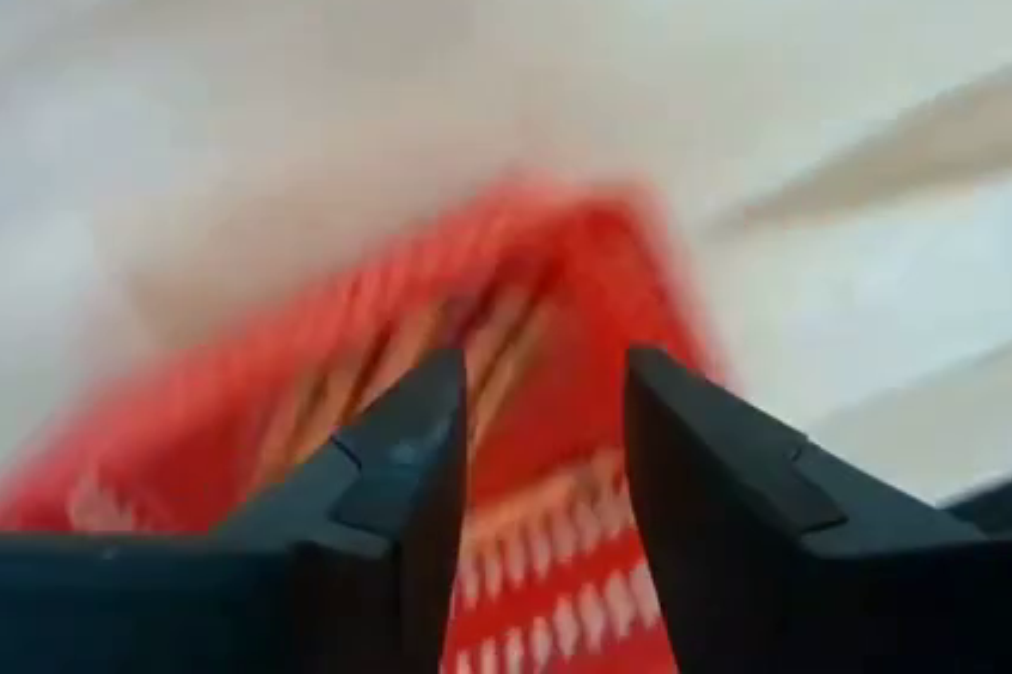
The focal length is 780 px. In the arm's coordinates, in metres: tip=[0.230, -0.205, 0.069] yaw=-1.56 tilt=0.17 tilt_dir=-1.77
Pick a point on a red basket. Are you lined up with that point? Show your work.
Red basket: at (149, 467)
Spot straight below the gripper: (468, 205)
Offset right in the image ≈ -0.082 m
Offset up in the image ≈ -0.064 m
Image right, in the arm's axes = (cos(yaw), sin(yaw)) = (cos(-1.56), sin(-1.56)) = (0.011, -1.000)
Image up, in the arm's axes = (-sin(yaw), cos(yaw)) = (1.000, 0.011)
Move = offset right · image right + offset up · image up = -0.082 · (0.011, -1.000) + (-0.064) · (1.000, 0.011) = (-0.065, 0.081) m
Goal = tip + move = (0.230, -0.205) + (-0.065, 0.081) = (0.165, -0.124) m
Distance to move = √((-0.065)² + 0.081²) = 0.104 m
Lined up (within 0.02 m)? 0.104 ≥ 0.02, so no
